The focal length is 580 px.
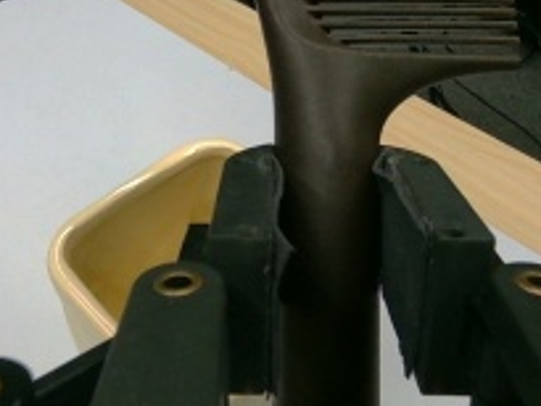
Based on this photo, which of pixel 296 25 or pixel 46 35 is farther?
pixel 46 35

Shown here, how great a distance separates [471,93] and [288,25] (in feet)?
4.92

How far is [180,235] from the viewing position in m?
0.24

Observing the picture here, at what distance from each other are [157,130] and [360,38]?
0.31 m

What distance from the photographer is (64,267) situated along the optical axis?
174mm

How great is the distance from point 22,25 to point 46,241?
0.723ft

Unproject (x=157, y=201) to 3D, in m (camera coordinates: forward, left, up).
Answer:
(0.213, 0.042, 0.001)

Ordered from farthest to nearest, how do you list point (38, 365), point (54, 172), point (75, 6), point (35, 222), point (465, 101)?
point (465, 101), point (75, 6), point (54, 172), point (35, 222), point (38, 365)

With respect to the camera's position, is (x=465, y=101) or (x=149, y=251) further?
(x=465, y=101)

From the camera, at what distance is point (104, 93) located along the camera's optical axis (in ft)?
1.31

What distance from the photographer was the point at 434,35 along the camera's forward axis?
0.278 feet

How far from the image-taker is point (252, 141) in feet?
1.23

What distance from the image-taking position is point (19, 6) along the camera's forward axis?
1.514 feet

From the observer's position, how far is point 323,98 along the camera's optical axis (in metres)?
0.08

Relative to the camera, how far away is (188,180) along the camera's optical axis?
0.719 ft

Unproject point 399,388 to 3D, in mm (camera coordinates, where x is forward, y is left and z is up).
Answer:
(269, -59, -85)

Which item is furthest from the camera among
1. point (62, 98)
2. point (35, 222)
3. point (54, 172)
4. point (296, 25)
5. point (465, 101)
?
point (465, 101)

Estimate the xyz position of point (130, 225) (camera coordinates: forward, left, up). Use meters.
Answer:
(0.209, 0.050, -0.008)

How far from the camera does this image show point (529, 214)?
366 mm

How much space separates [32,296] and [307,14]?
0.26 meters

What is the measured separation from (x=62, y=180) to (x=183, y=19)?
21.3 cm

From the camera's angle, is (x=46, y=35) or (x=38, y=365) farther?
(x=46, y=35)

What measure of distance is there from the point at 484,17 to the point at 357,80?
0.02m
